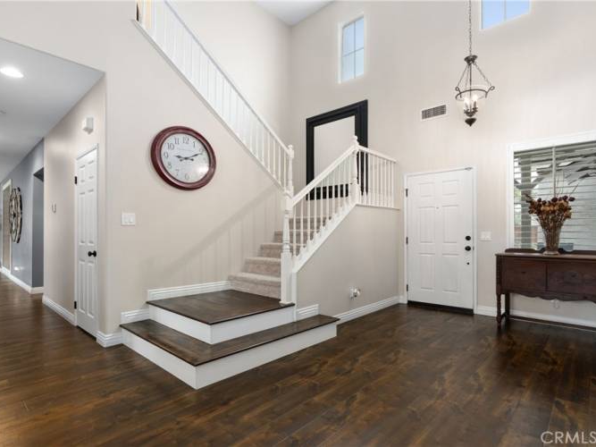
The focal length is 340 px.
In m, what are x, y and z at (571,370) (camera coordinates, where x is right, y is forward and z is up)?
(2.30, 2.77, -1.24)

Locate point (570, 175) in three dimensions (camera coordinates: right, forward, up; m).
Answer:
(3.29, 3.98, 0.58)

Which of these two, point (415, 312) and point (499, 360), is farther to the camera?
point (415, 312)

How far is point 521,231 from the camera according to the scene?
169 inches

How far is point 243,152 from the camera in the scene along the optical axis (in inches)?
190

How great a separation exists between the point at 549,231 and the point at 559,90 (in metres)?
1.76

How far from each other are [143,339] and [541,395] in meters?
3.30

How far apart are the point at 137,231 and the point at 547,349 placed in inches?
174

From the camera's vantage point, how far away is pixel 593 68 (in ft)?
12.6

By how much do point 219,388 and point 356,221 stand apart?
2.78 m

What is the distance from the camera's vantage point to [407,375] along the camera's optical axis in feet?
8.95

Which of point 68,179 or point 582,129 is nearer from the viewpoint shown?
point 582,129

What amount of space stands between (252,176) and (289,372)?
9.56ft

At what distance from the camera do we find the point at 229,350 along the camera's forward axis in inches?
111

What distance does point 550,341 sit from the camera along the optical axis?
11.5 ft

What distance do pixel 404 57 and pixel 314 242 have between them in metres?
3.57

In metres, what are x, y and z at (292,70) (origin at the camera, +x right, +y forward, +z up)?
(-0.11, 7.11, 3.24)

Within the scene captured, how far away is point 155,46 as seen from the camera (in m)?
3.90

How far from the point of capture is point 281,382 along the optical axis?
2.65 m

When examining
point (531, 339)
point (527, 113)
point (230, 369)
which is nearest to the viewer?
point (230, 369)

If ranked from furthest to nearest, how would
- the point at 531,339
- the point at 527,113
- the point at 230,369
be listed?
the point at 527,113
the point at 531,339
the point at 230,369

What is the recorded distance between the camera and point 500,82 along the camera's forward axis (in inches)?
176

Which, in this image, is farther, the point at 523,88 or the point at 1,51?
the point at 523,88
